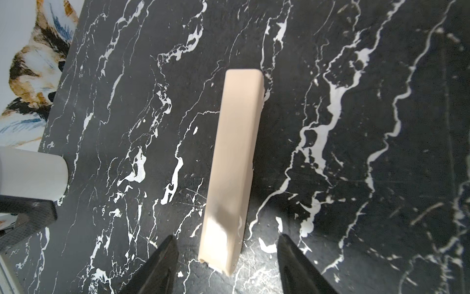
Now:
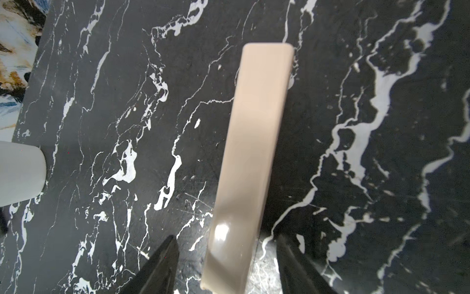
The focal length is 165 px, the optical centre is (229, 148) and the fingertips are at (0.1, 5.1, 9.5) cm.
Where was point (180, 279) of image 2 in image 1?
[183, 262]
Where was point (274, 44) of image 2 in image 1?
[247, 71]
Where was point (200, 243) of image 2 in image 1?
[199, 230]
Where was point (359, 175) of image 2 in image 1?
[321, 166]
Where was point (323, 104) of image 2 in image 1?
[292, 111]
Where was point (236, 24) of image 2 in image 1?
[224, 51]
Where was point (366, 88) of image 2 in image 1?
[323, 98]
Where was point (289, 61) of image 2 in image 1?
[258, 82]
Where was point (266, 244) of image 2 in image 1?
[252, 226]
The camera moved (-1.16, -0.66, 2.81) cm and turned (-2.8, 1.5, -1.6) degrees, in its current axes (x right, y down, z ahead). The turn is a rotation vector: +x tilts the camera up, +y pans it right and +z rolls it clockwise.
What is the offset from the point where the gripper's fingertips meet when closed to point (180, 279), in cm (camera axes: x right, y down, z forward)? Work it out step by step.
In image 1: (183, 262)
Lens distortion: small
Without the rotation = (183, 262) rotated by (2.8, -1.5, 1.6) degrees = (177, 250)
Parallax in y = 250 - 279 = -29 px
Pixels from centre = 250 - 148 = 102 px
Depth = (focal length · move down - pixels from centre · move ahead) / parallax = (165 · (-0.66) - 102 · 2.81) / (-29) = (-108.9 - 286.62) / (-29) = -395.52 / (-29) = 13.6 cm
Right of the camera ≈ -4.0 cm
Down from the camera ≈ 10.1 cm
From the fingertips = (right, down, depth) - fingertips = (-4.0, 10.1, 13.6) - (0.1, 5.1, 9.5) = (-4.1, 5.0, 4.1) cm
Would closing now pinch that exact spot? no
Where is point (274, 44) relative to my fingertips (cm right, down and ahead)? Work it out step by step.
In image 1: (247, 71)
Lens distortion: small
Without the rotation = (247, 71) rotated by (2.8, -1.5, 1.6) degrees = (245, 62)
Parallax in x = 245 - 274 = -29 px
Pixels from centre = 245 - 229 = 16 px
Depth = (focal length · move right - pixels from centre · move ahead) / parallax = (165 · (-1.16) - 16 · 2.81) / (-29) = (-191.4 - 44.96) / (-29) = -236.36 / (-29) = 8.2 cm
Right of the camera ≈ 2.3 cm
Down from the camera ≈ -4.8 cm
From the fingertips = (right, down, depth) - fingertips = (2.3, -4.8, 8.2) - (0.1, 5.1, 9.5) = (2.2, -9.9, -1.3) cm
Would closing now pinch that exact spot? no
